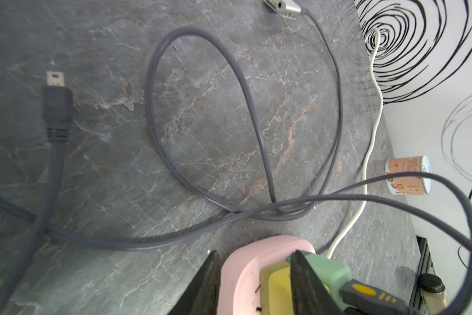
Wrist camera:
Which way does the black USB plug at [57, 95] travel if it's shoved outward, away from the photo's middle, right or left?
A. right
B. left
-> B
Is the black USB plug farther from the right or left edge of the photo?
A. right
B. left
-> A
